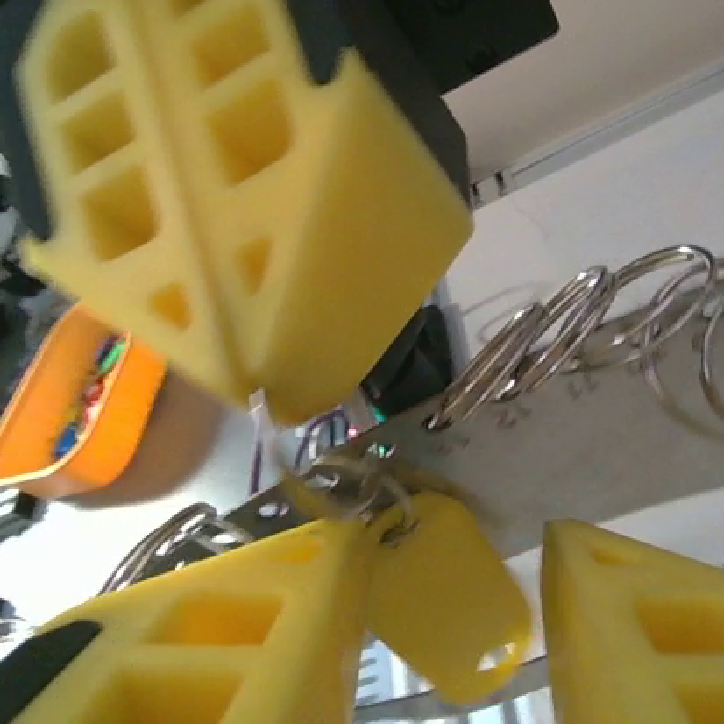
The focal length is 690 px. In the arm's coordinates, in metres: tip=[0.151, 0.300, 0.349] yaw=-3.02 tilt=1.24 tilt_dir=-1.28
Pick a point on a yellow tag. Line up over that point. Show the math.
Yellow tag: pixel (451, 610)
Going straight down, the gripper lands at: (497, 586)
Error right in the image ~ -0.006 m
Error up in the image ~ -0.003 m
Image right, in the arm's axes = (cos(yaw), sin(yaw)) = (cos(-3.02), sin(-3.02)) = (-0.993, -0.121)
Image up, in the arm's axes = (-sin(yaw), cos(yaw)) = (0.121, -0.993)
Move = error right * image right + error up * image up = -0.006 * (-0.993, -0.121) + (-0.003) * (0.121, -0.993) = (0.006, 0.004) m
Goal = tip + move = (0.151, 0.300) + (0.006, 0.004) = (0.157, 0.304) m
Length of the move = sqrt(0.006**2 + 0.004**2) = 0.007 m
Lined up before moving (within 0.02 m)? 0.007 < 0.02, so yes
